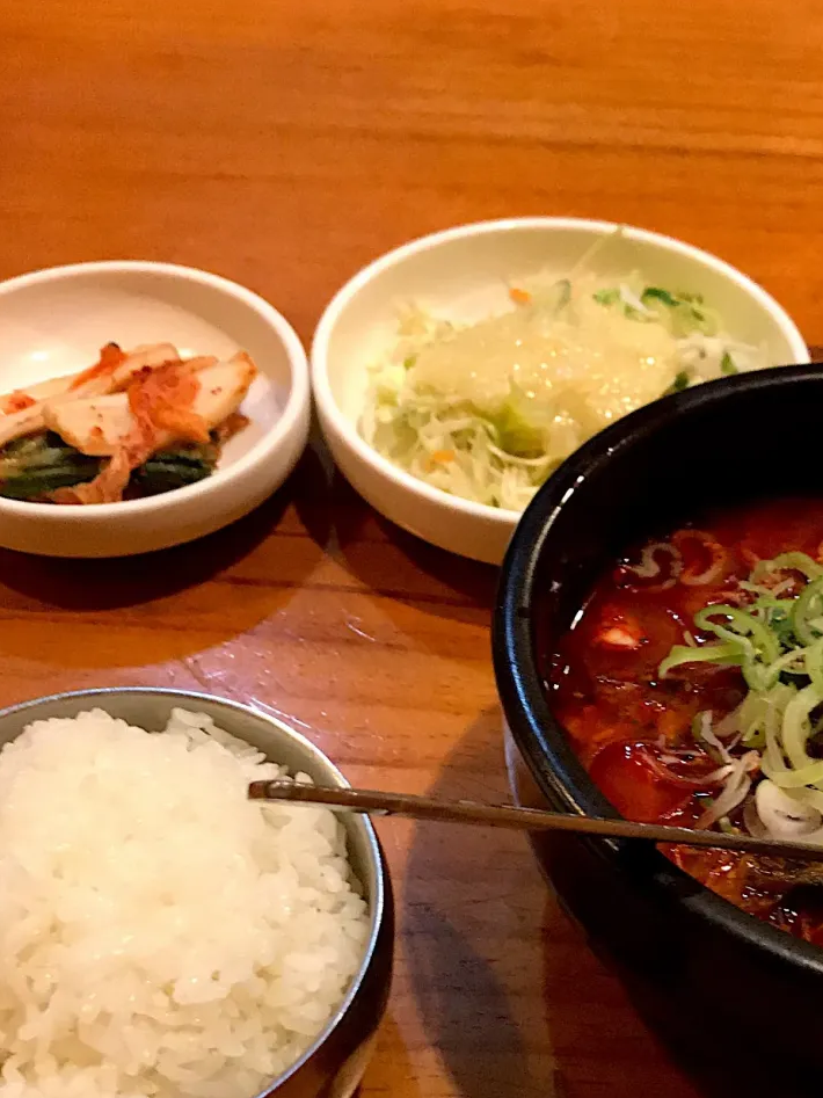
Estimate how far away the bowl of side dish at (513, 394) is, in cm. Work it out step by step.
Edge pixels: (353, 489), (710, 254)
Physical size ≈ 11.8 cm
Apparent size = √((710 - 353)² + (489 - 254)²) = 427 px
Focal length ≈ 1260 px
Distance = focal length × physical size / apparent size = 1260 × 11.8 / 427 = 34.8 cm
